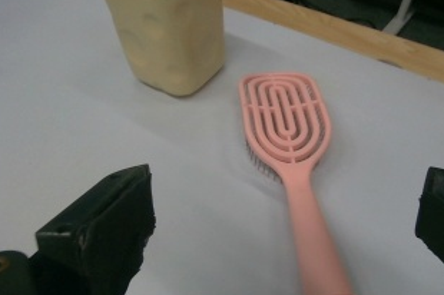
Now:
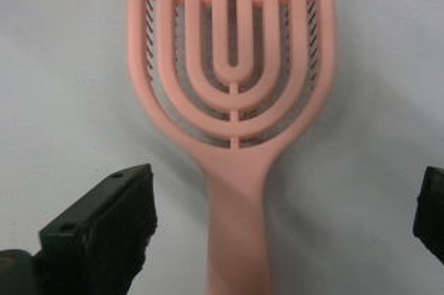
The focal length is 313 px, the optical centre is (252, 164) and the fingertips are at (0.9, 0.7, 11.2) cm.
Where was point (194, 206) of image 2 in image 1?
[272, 206]
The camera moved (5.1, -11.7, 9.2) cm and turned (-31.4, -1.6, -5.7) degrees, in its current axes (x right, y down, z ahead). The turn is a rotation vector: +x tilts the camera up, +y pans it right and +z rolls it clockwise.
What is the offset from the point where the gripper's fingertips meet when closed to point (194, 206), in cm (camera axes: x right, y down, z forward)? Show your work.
In image 1: (272, 206)
Lens distortion: small
Without the rotation = (272, 206) rotated by (31.4, 1.6, 5.7) degrees = (288, 29)
Disparity in y = 29 - 206 = -177 px
Pixels from centre = 29 - 164 = -135 px
Depth = (focal length * move down - pixels from centre * move ahead) / disparity = (313 * (-11.7) - (-135) * 9.2) / (-177) = (-3662.1 - (-1242)) / (-177) = -2420.1 / (-177) = 13.7 cm
Right of the camera = (x - centre x) * depth / focal length = (194 - 252) * 13.7 / 313 = -2.5 cm
Down from the camera = (y - centre y) * depth / focal length = (206 - 164) * 13.7 / 313 = 1.8 cm
Offset = (right, down, depth) - fingertips = (-2.5, 1.8, 13.7) - (0.9, 0.7, 11.2) = (-3.4, 1.1, 2.5) cm
Would the fingertips close on that exact spot? no
